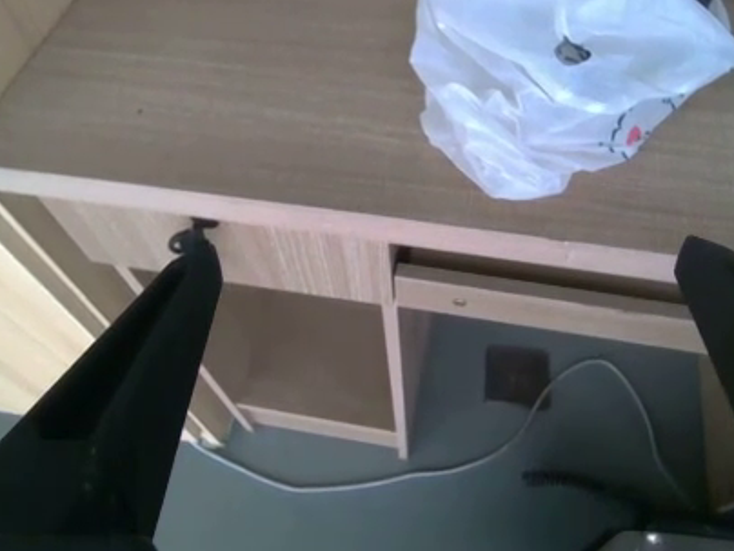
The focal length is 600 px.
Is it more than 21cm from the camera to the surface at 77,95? Yes
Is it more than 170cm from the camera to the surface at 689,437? No
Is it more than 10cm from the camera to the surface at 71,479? No
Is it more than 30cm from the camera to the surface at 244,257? Yes
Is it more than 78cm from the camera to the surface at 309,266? No
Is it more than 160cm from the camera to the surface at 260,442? No
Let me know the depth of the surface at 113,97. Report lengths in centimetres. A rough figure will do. 47cm
